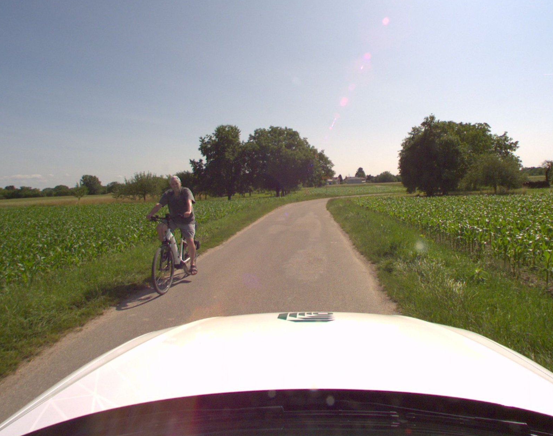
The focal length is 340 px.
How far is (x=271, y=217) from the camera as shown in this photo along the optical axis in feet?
58.2

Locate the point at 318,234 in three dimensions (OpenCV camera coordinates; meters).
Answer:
(1.32, 0.51, 10.53)

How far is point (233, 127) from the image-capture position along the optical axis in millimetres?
62358

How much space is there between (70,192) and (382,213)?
64124mm

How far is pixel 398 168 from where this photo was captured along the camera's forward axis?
42.0 meters

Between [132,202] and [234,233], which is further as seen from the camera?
[132,202]

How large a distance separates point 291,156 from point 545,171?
47027 mm

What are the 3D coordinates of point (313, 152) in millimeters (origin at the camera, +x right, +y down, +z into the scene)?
(6032, -10737, 54786)

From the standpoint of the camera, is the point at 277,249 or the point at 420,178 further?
the point at 420,178

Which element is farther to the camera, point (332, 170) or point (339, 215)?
point (332, 170)

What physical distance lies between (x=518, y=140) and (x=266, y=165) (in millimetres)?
41613

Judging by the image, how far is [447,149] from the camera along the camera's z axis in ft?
132

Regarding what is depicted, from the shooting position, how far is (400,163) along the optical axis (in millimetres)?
43629

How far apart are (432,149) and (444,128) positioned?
3197 millimetres

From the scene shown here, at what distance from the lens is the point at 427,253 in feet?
18.8

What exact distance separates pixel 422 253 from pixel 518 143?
60550 mm

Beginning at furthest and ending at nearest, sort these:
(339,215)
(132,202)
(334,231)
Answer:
1. (132,202)
2. (339,215)
3. (334,231)

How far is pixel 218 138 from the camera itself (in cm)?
5873

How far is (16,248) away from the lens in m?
11.9

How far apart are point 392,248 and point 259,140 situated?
2023 inches

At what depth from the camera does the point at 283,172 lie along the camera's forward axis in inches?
2084

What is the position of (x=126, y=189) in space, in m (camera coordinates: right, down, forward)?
(-25.29, -4.89, 59.32)

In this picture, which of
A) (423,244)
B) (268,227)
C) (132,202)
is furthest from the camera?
(132,202)
